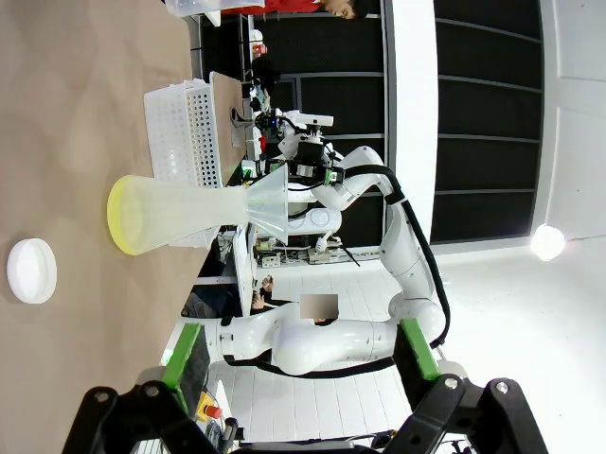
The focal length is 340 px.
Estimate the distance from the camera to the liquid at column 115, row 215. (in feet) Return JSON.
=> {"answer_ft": 1.2}
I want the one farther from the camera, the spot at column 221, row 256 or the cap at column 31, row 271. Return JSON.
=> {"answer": "spot at column 221, row 256"}
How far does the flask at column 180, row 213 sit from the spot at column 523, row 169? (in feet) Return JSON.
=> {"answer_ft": 18.9}
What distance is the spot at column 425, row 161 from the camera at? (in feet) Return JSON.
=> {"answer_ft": 14.4}
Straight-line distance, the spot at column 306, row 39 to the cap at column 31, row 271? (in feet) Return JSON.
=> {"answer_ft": 14.4}
